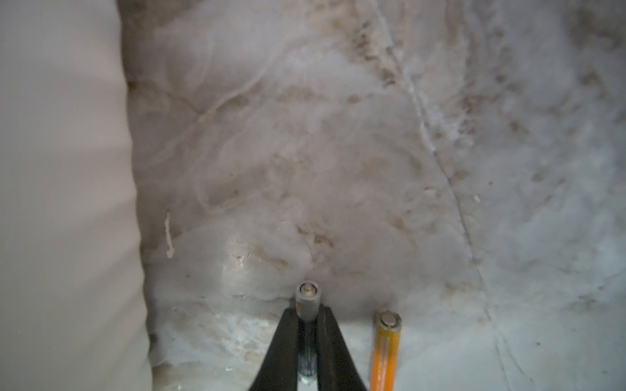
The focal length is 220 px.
From the camera's viewpoint, the farther of pixel (433, 295) and pixel (510, 62) is pixel (433, 295).
Given pixel (429, 305) and pixel (443, 37), the farther one from the lens is pixel (429, 305).
From where the picture was taken, pixel (174, 181) is about 79 mm away.
The distance of pixel (339, 181) from pixel (467, 131) is about 47 mm.
The depth of pixel (467, 131) is 76 mm.
Pixel (433, 295) lies at a distance from pixel (174, 181) of about 113 mm.
Measured point to point, pixel (443, 37) and pixel (429, 305) are 96 mm apart.
